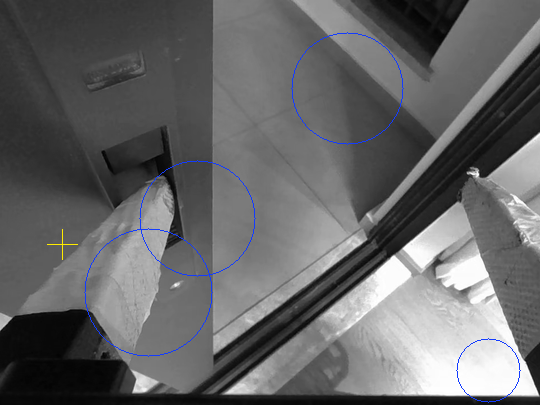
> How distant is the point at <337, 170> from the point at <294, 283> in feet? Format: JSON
{"estimate_ft": 1.6}
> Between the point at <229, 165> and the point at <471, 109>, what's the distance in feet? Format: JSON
{"estimate_ft": 2.7}
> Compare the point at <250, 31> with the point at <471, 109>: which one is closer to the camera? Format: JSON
{"estimate": "point at <471, 109>"}
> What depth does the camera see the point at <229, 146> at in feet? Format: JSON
{"estimate_ft": 4.6}
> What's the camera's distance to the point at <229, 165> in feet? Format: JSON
{"estimate_ft": 4.5}
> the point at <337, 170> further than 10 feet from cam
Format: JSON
{"estimate": false}
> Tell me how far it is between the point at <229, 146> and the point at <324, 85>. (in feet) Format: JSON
{"estimate_ft": 1.8}
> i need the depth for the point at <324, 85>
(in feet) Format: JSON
{"estimate_ft": 5.3}
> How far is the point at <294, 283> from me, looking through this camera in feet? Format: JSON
{"estimate_ft": 4.0}
